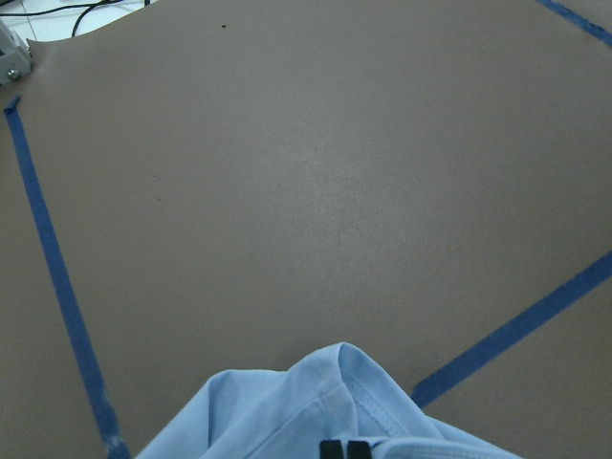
the spot at pixel (106, 161) distance from viewpoint (centimeters) = 32
Euclidean distance the spot at pixel (31, 437) to the spot at pixel (274, 226) (centimeters) = 17
measured depth of the spot at pixel (27, 288) (centimeters) = 27
front-most of the spot at pixel (62, 70), the spot at pixel (274, 226) = spot at pixel (274, 226)
the spot at pixel (330, 140) depth from viewpoint (centimeters) = 30
distance from camera to the spot at pixel (529, 111) (centimeters) = 29
camera depth of the spot at pixel (31, 437) (centimeters) = 23
the spot at pixel (27, 288) to the spot at pixel (330, 140) dist (centimeters) = 21
